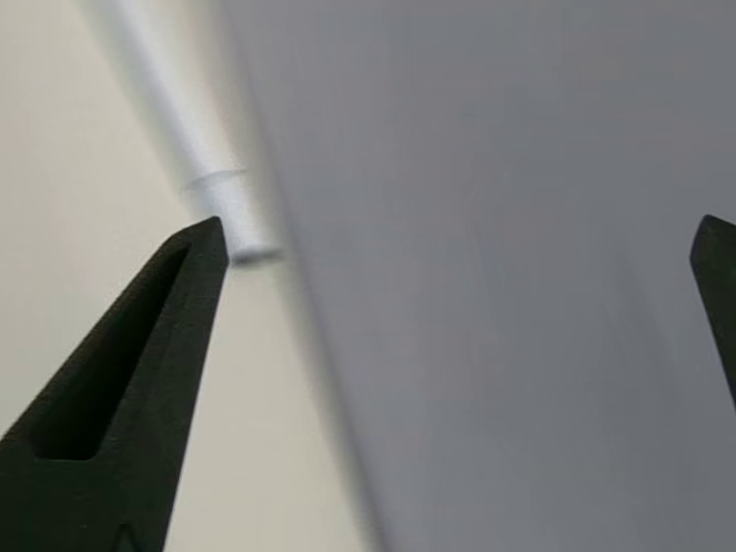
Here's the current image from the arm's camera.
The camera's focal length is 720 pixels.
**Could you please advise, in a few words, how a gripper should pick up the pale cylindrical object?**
Grip gently across its narrow width

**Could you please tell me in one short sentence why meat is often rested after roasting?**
Resting helps the meat keep its juices when it is cut.

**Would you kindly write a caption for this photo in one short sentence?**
Two dark gripper fingers frame a blurry view of a pale surface and a large grey area.

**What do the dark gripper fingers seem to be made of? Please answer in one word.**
Plastic

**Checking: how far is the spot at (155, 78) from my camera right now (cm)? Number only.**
32.5

